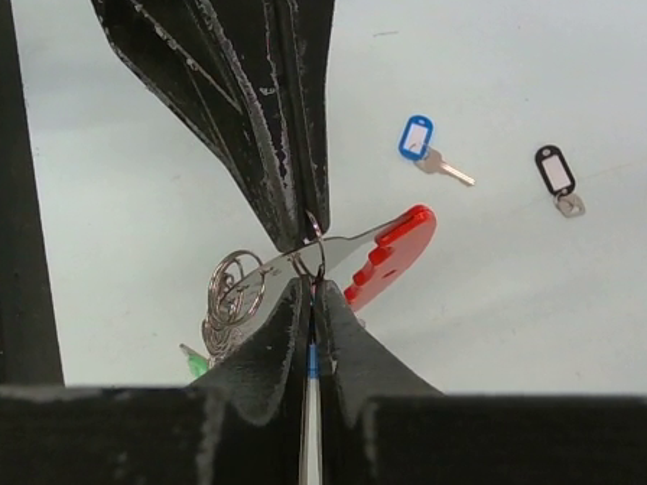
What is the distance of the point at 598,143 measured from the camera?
511 millimetres

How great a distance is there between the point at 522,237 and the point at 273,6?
0.37 meters

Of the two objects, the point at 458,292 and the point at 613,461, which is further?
the point at 458,292

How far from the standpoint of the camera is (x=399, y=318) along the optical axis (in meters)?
0.40

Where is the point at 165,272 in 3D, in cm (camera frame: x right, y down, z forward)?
(-10.8, 2.0, 38.5)

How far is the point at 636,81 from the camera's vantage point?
1.825ft

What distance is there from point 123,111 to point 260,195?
1.100 ft

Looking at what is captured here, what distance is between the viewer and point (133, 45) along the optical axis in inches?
5.93

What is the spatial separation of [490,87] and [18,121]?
1.312 ft

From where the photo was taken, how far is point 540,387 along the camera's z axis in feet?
1.31

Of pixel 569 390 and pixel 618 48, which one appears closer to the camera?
pixel 569 390

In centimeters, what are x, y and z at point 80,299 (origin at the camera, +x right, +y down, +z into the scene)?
(-15.9, 3.7, 36.7)

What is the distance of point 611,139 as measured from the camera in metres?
0.52

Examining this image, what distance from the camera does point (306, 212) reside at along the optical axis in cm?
14.4

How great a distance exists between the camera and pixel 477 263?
43.3 cm

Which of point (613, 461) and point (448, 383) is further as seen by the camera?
point (448, 383)

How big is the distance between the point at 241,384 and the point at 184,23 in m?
0.09
